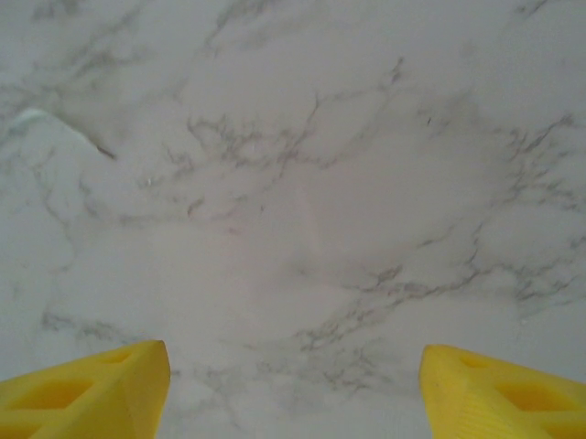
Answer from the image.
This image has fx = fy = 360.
farther of the pale strip @ 35,114 and pixel 363,392: The pale strip @ 35,114
farther of pixel 277,273 and pixel 554,352: Pixel 277,273
farther of pixel 478,226 and pixel 23,37: Pixel 23,37
